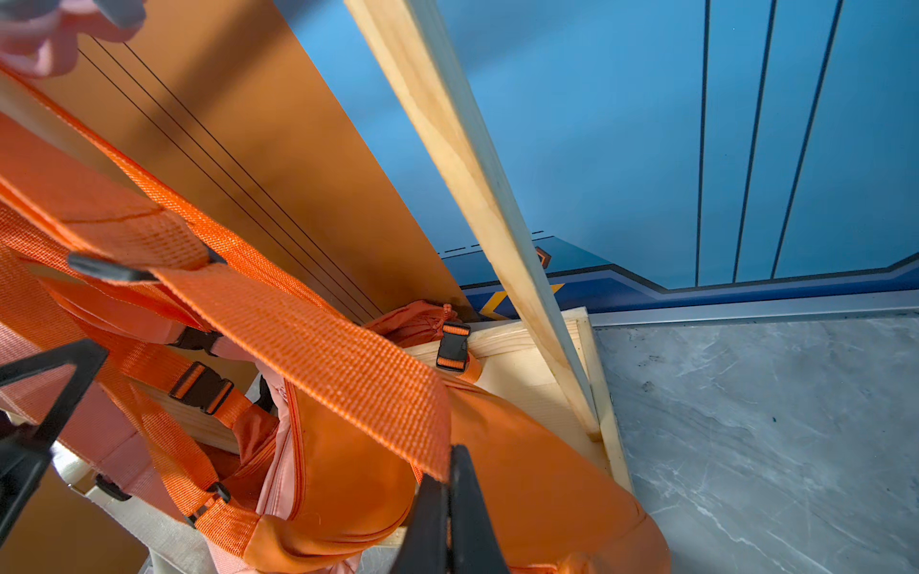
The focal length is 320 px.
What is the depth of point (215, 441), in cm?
45.1
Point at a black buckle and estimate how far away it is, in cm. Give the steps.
Position in the image: (202, 393)
Edges: (181, 376), (222, 403)
Size in pixels = √((222 − 181)² + (403 − 376)²) = 49 px
Real size ≈ 5.9 cm
Depth = focal length × real size / size in pixels = 320 × 5.9 / 49 = 38.5 cm
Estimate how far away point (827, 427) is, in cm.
29.9
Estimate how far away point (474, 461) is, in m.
0.286
